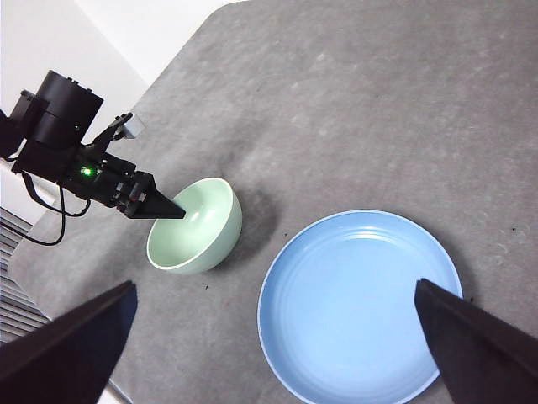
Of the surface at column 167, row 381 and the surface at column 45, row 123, the surface at column 167, row 381 is lower.
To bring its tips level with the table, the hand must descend 27 centimeters.
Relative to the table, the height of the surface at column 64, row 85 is 25 centimeters.
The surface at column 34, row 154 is 21 centimeters above the table.
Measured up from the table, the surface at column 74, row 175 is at 17 centimeters.
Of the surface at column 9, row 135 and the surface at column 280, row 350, the surface at column 280, row 350 is lower.
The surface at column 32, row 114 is 24 centimeters above the table.
